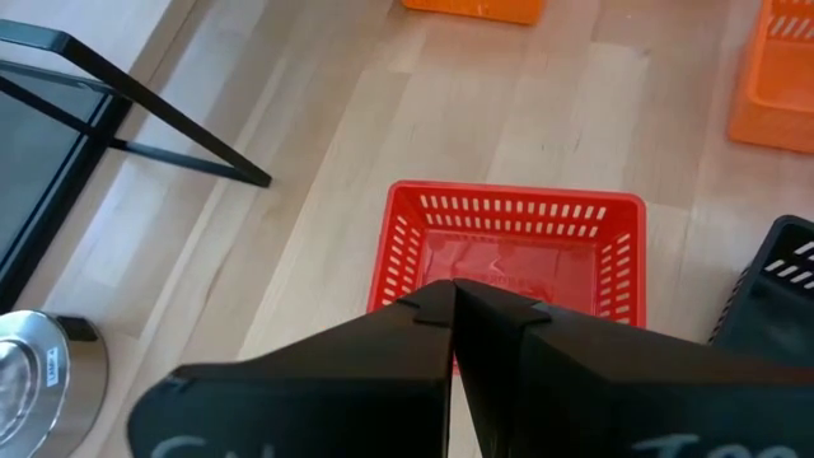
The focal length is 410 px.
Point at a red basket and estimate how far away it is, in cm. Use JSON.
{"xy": [550, 243], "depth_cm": 28.5}
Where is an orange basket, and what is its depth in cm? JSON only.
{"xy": [767, 121], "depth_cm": 25.5}
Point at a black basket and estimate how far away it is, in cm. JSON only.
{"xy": [765, 328], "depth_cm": 24.2}
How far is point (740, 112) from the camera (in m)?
0.262
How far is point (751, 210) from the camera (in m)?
0.265
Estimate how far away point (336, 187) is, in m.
0.338
